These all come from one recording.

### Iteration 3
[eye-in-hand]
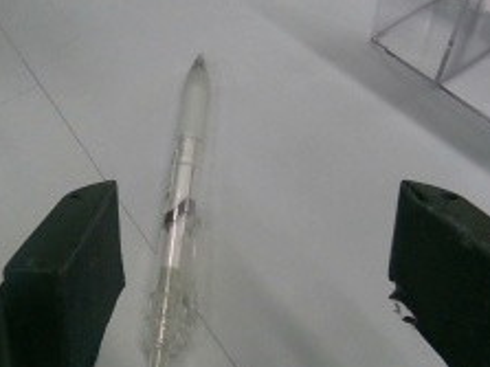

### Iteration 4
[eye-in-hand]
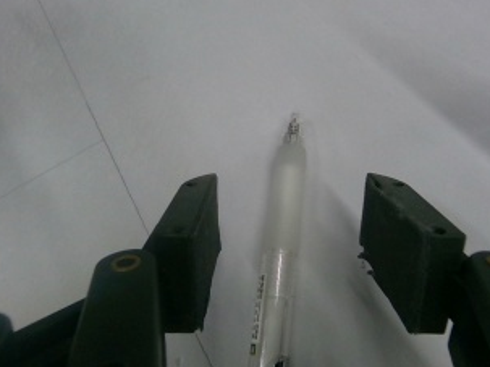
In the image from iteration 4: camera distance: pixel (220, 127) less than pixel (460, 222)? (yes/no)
no

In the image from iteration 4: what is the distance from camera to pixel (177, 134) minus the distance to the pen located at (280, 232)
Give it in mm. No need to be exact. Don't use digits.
twenty-five millimetres

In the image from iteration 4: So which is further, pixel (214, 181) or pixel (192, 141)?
pixel (192, 141)

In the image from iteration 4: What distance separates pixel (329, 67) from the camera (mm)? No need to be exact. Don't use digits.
one hundred forty-eight millimetres

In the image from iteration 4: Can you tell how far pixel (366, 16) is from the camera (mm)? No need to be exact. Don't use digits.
one hundred fifty-six millimetres

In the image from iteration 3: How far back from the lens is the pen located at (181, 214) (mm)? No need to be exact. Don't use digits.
one hundred eighty-five millimetres

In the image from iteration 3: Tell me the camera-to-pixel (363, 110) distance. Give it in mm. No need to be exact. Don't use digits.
two hundred eleven millimetres

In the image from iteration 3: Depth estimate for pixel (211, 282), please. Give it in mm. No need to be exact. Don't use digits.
one hundred sixty-nine millimetres

